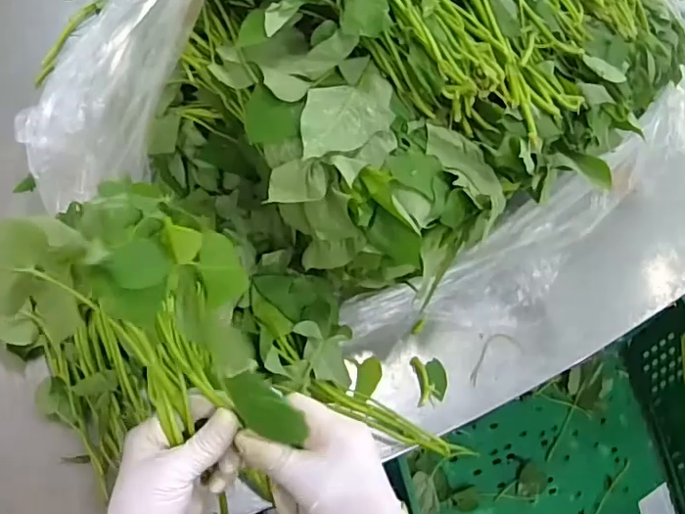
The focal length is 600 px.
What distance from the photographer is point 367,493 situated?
321 mm

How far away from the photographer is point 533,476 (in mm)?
968

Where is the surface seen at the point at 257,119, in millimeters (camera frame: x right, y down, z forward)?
(-68, -115, 488)

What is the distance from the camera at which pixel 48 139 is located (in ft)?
1.76

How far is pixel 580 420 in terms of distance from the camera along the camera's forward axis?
1038 mm

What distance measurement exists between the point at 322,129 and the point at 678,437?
0.96 m

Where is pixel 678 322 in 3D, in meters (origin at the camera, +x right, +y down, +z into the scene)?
(0.625, 0.115, 0.974)

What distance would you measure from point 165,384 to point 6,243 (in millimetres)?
125

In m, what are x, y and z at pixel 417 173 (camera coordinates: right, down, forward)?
(0.061, -0.065, 0.475)

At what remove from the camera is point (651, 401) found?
1054mm

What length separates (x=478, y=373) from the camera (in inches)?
22.85

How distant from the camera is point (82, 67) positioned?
1.812 feet

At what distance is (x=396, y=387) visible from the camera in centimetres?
55.8

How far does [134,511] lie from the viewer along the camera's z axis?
0.31 m

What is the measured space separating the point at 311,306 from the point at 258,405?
210 millimetres
